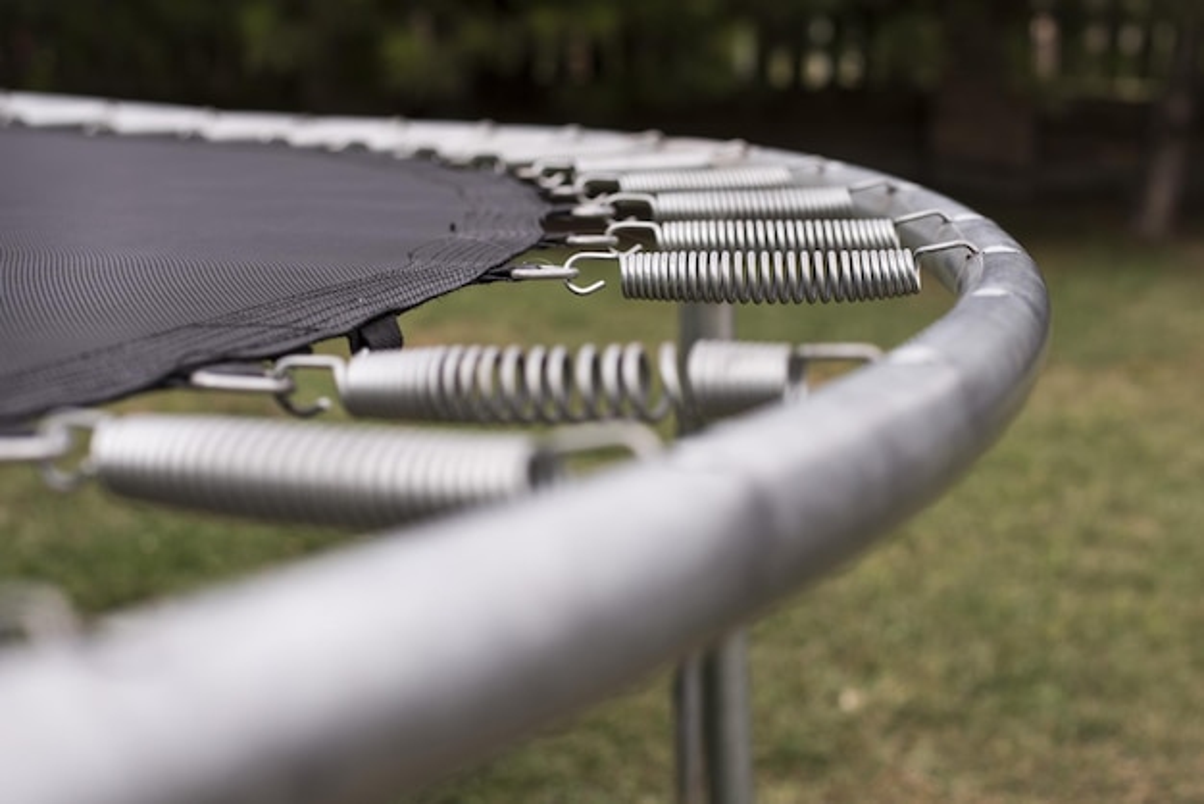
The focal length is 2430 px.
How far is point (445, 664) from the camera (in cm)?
47.2
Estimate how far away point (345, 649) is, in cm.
46.5
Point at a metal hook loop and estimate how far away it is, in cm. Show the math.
Location: (306, 364)
Endpoints: (277, 402), (341, 358)
Apparent size = sqrt((341 - 277)^2 + (402 - 358)^2) = 78 px
Physical size: about 2.3 cm
Depth = focal length * physical size / apparent size = 2430 * 2.3 / 78 = 71.7 cm
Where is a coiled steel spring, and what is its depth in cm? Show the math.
Location: (572, 381)
Endpoints: (283, 376), (872, 352)
Apparent size = sqrt((872 - 283)^2 + (376 - 352)^2) = 589 px
Physical size: about 17.1 cm
Depth = focal length * physical size / apparent size = 2430 * 17.1 / 589 = 70.5 cm
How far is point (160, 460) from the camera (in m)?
0.594
